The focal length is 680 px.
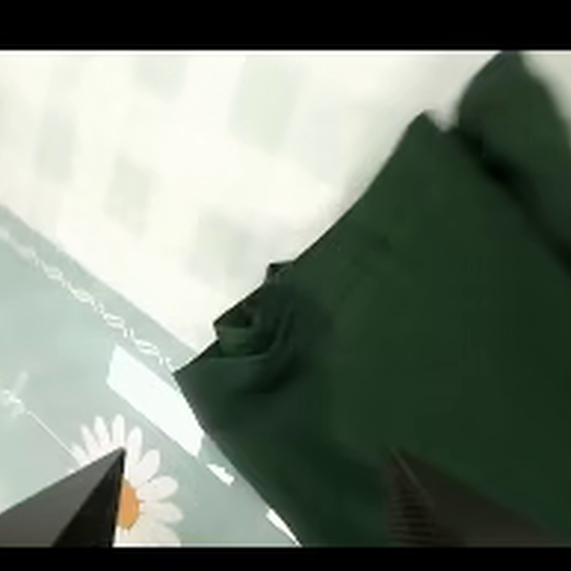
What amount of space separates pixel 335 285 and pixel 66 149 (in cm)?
23.4

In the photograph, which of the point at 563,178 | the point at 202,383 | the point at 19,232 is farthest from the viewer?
the point at 19,232

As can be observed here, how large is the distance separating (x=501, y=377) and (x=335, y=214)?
0.109 m

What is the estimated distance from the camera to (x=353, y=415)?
338mm

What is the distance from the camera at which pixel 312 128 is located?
337 millimetres

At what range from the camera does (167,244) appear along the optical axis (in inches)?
16.16

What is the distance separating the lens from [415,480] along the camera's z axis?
0.554 ft

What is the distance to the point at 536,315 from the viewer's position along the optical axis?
281 millimetres

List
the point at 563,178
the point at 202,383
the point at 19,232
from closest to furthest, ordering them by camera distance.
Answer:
the point at 563,178 < the point at 202,383 < the point at 19,232

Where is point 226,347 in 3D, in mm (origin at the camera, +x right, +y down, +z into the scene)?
(-32, 34, 364)

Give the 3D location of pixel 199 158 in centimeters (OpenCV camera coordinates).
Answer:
(-4.9, -7.2, 38.7)

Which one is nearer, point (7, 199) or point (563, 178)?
point (563, 178)

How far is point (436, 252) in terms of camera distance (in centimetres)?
30.3

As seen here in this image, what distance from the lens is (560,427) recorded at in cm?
28.1

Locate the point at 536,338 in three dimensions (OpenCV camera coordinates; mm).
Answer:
(102, 22, 282)

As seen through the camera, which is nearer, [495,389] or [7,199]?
[495,389]

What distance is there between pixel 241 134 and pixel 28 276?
237 mm

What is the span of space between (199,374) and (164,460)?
99mm

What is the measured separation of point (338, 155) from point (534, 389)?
13.8cm

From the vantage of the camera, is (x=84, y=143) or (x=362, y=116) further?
(x=84, y=143)

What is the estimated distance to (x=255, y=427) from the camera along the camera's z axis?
0.355 m

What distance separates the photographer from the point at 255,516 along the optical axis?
387 millimetres

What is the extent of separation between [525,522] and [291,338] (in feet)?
0.697
